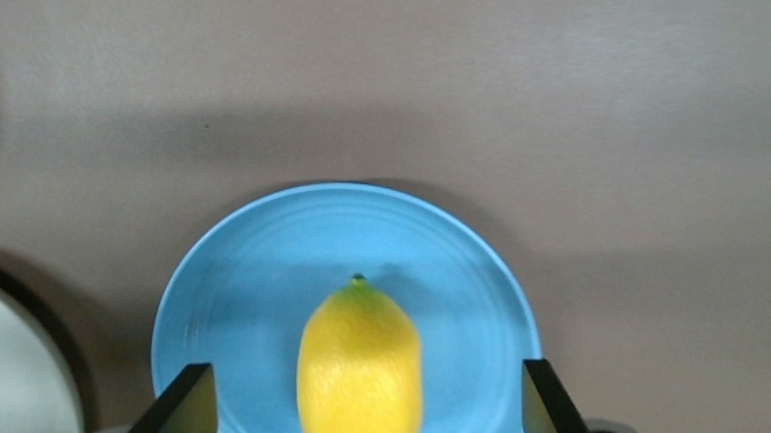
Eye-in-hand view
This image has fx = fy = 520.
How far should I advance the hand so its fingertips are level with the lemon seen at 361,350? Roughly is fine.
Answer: Around 6 centimetres to go.
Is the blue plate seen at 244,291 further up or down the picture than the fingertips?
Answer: In the picture, the blue plate seen at 244,291 appears further up.
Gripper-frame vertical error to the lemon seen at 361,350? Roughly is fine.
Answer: Move 2 centimetres down.
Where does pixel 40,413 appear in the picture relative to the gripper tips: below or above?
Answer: Pixel 40,413 appears below the gripper tips in the picture.
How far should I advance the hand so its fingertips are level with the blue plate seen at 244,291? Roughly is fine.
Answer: Around 11 centimetres to go.
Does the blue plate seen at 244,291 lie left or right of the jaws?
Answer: Confirmed: left.
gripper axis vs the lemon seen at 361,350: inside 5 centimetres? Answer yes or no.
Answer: Yes.
